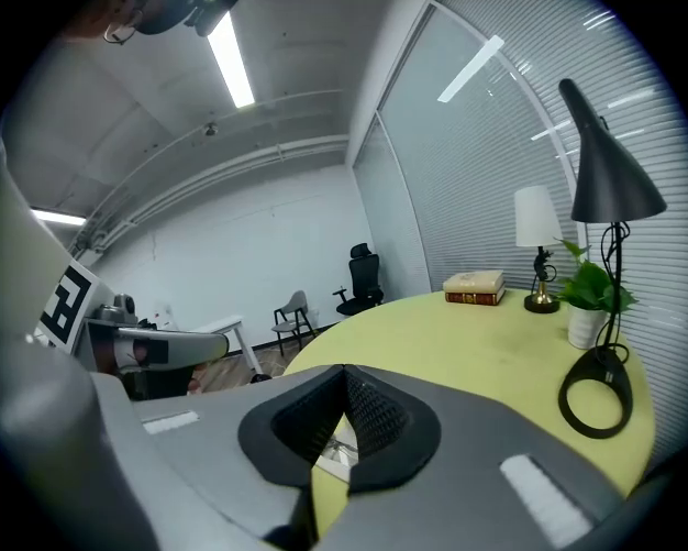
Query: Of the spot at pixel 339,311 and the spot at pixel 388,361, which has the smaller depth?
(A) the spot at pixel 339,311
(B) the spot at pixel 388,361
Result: (B)
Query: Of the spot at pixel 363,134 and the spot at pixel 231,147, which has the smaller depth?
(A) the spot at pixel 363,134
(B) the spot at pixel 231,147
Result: (A)
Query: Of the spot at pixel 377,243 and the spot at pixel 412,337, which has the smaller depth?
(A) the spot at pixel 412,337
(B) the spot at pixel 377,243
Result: (A)
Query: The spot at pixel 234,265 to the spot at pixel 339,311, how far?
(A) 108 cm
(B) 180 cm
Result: (B)
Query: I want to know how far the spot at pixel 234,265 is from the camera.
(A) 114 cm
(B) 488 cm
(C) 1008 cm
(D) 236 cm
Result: (D)
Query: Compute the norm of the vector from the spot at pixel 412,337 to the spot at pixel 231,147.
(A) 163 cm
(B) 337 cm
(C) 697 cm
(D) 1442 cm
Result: (B)
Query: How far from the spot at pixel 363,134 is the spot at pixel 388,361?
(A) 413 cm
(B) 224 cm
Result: (B)
